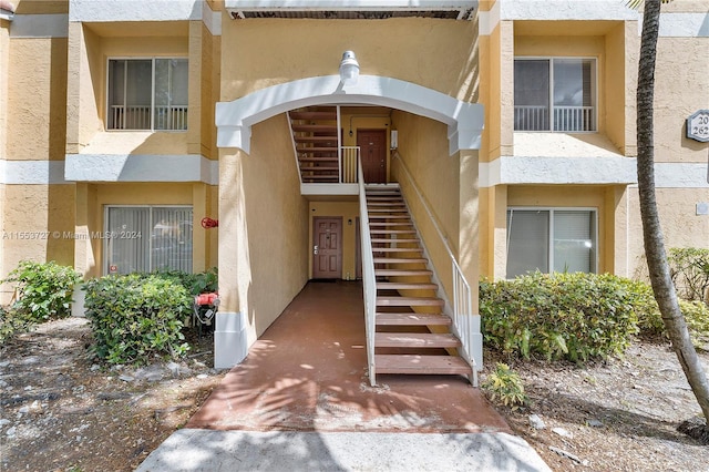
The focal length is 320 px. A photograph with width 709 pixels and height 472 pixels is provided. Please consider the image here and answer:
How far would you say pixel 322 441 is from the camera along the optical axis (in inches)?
107

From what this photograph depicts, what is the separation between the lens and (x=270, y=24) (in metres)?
4.25

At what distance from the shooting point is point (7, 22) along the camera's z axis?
663 centimetres

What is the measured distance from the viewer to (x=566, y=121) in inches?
253

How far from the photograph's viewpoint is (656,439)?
2879 millimetres

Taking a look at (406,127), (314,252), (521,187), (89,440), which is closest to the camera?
(89,440)

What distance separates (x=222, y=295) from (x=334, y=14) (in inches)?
159

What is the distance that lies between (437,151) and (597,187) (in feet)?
11.9

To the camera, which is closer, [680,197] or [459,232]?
[459,232]

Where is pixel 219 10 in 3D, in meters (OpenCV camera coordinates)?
(-2.79, -4.68, 6.54)

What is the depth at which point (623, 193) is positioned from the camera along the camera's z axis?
19.8ft

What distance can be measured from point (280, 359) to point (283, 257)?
2784 millimetres

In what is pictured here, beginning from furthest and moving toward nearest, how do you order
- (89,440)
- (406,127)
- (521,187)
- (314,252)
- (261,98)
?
(314,252), (406,127), (521,187), (261,98), (89,440)

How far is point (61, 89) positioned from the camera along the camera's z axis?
22.1 feet

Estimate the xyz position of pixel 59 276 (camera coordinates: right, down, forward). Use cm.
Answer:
(-584, 80, 623)

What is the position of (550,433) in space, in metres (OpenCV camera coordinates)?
(1.83, 1.85, 2.95)

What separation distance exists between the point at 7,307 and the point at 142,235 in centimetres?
273

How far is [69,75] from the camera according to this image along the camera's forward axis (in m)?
6.12

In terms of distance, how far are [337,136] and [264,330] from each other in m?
4.21

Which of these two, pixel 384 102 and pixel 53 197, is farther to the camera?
pixel 53 197

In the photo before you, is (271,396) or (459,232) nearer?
(271,396)

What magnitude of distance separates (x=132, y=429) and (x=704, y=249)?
31.4 ft

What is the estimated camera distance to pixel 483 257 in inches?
243
